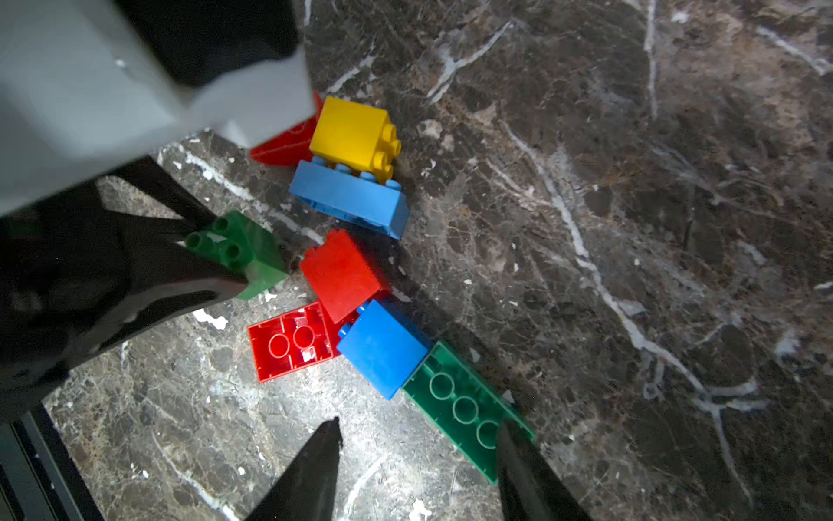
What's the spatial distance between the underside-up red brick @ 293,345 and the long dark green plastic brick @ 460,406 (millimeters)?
approximately 100 millimeters
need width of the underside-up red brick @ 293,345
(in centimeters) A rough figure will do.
approximately 3 centimeters
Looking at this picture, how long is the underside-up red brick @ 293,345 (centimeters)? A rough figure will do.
approximately 5 centimeters
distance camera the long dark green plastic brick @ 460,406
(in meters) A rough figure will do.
approximately 0.15 meters
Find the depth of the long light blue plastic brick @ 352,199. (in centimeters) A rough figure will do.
approximately 16 centimeters
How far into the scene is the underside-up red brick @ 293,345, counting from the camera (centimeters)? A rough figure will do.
approximately 17 centimeters
